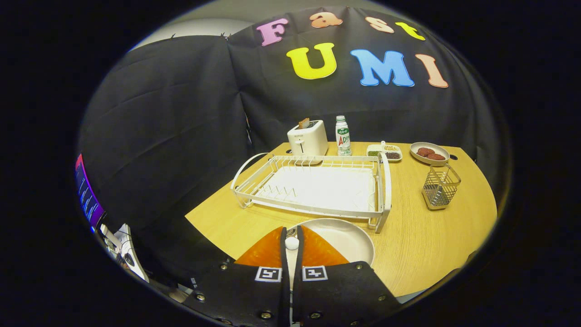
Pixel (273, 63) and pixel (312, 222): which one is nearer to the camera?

pixel (312, 222)

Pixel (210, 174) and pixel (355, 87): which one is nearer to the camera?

pixel (355, 87)

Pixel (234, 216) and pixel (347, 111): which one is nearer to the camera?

pixel (234, 216)

